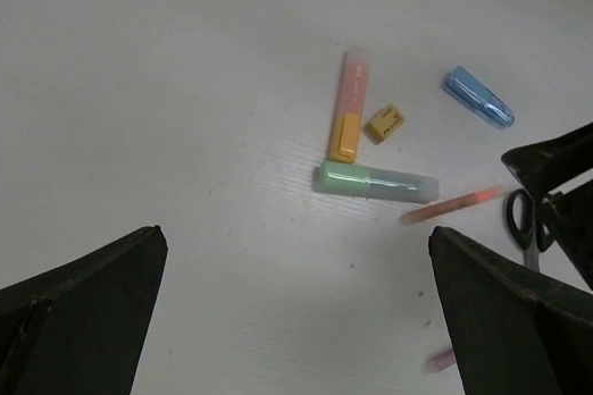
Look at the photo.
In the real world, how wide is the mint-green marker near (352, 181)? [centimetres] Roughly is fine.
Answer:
Maybe 3 centimeters.
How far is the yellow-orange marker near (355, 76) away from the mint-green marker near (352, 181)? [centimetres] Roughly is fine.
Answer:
Close to 10 centimeters.
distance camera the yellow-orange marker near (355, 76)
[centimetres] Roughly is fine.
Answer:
Close to 42 centimeters.
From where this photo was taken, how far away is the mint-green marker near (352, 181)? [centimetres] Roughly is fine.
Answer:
Around 39 centimeters.
